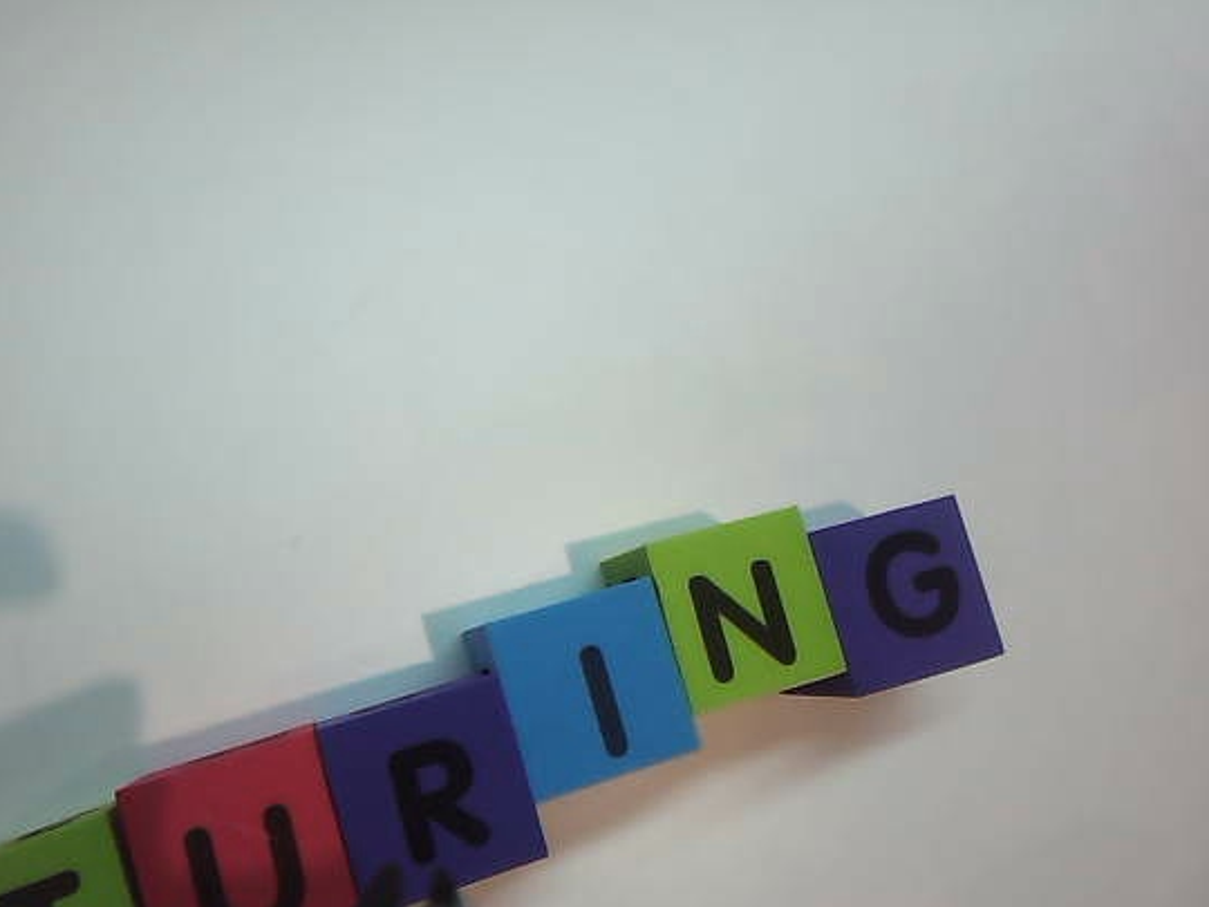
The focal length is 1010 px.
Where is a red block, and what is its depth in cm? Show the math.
Position in the image: (231, 834)
Opposite edges: (139, 888), (338, 827)
Size in pixels = √((338 - 139)² + (888 - 827)²) = 208 px
Real size ≈ 5.0 cm
Depth = focal length · real size / size in pixels = 1010 · 5.0 / 208 = 24.3 cm
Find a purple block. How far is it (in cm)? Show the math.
Position in the image: (426, 769)
Opposite edges: (404, 698), (456, 883)
Size in pixels = √((456 - 404)² + (883 - 698)²) = 192 px
Real size ≈ 5.0 cm
Depth = focal length · real size / size in pixels = 1010 · 5.0 / 192 = 26.3 cm
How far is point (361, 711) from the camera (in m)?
0.288
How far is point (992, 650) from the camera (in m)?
0.304
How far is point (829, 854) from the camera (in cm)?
33.6
